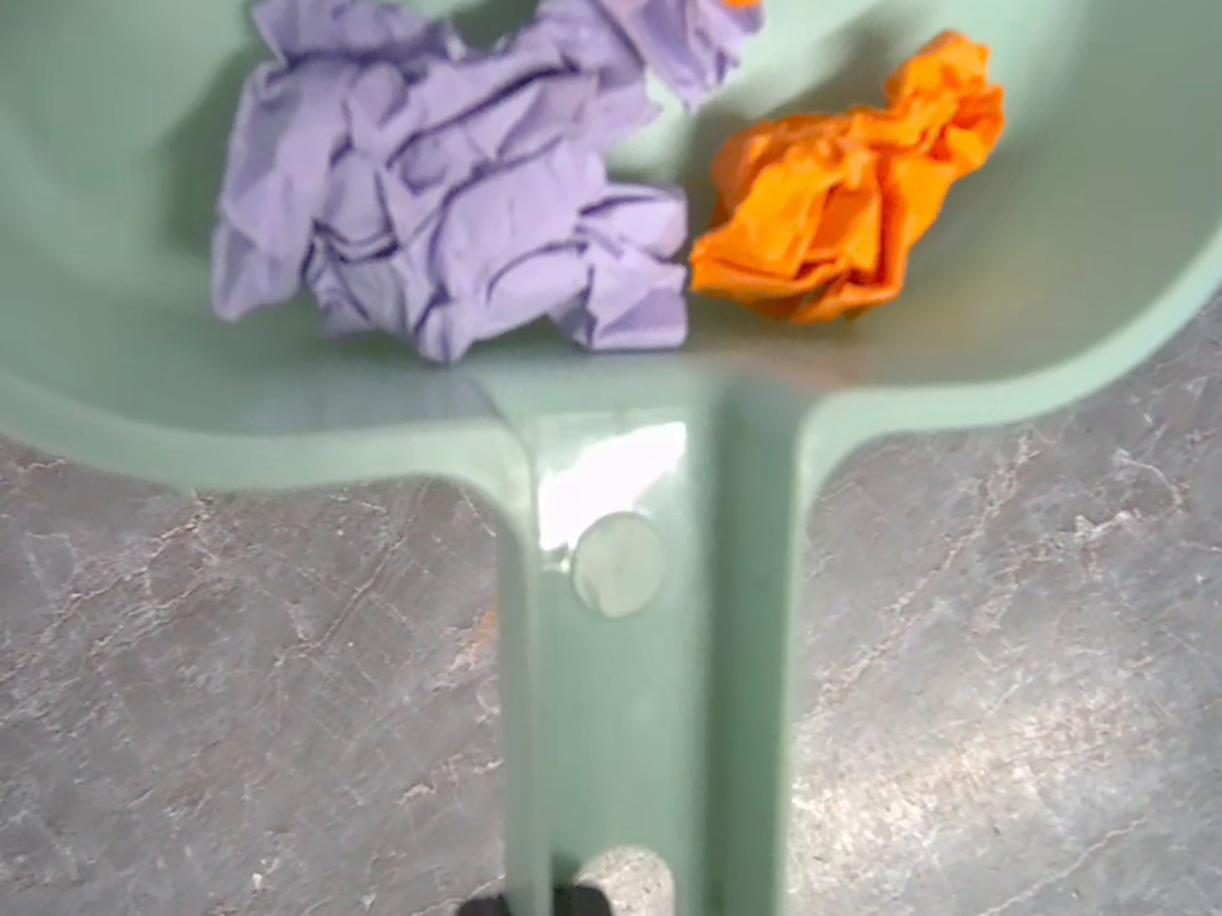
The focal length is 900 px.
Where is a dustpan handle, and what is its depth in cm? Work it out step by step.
Pixel: (658, 518)
Edges: (505, 781), (785, 800)
Size in the image = √((785 − 505)² + (800 − 781)²) = 281 px
True size ≈ 2.8 cm
Distance from the camera = focal length × true size ÷ size in the image = 900 × 2.8 ÷ 281 = 9.0 cm
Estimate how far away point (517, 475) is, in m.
0.074
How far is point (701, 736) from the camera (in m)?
0.093
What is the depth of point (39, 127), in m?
0.089
